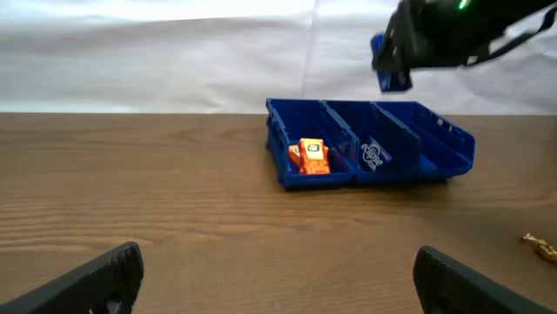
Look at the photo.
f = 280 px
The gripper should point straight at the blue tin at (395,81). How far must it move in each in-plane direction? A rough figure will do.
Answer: right: 13 cm; up: 1 cm
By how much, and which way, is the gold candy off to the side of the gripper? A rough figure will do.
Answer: right: 31 cm
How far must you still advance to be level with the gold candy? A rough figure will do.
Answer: about 20 cm
